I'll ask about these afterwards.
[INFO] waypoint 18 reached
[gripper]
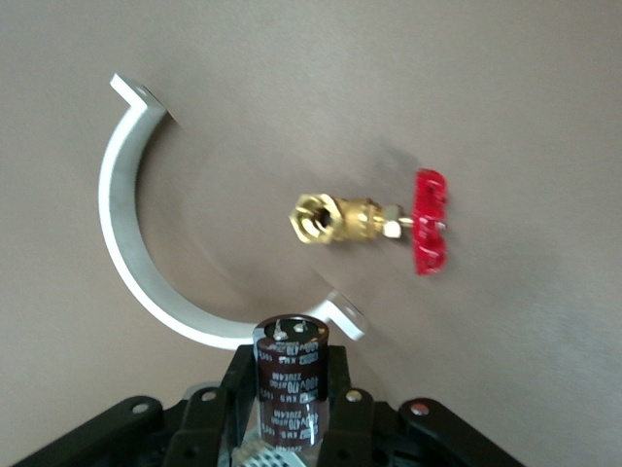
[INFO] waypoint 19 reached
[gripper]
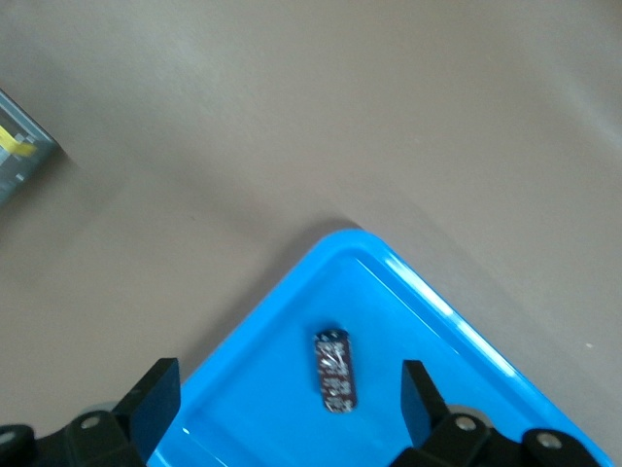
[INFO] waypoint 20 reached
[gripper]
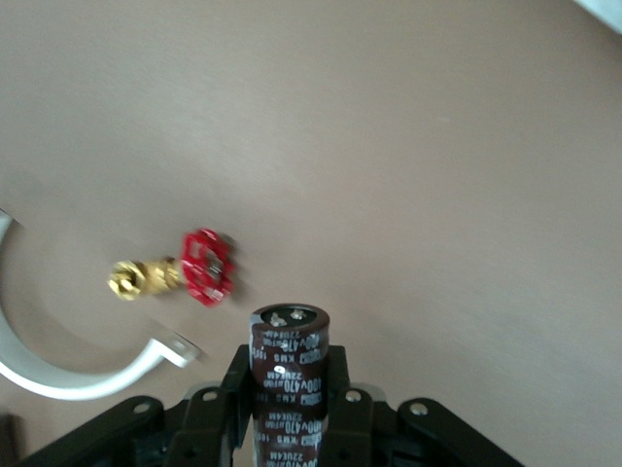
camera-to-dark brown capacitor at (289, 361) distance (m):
0.133
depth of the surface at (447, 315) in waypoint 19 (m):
0.288
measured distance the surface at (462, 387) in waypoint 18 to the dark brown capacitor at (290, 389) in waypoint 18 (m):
0.127
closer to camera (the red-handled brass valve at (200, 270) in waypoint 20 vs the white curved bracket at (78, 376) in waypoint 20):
red-handled brass valve
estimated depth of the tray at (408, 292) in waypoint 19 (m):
0.292
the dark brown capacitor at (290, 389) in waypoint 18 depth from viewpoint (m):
0.144
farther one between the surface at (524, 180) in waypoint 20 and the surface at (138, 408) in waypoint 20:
surface at (524, 180) in waypoint 20
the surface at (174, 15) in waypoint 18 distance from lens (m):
0.220
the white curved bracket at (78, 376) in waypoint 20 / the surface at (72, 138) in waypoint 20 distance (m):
0.181
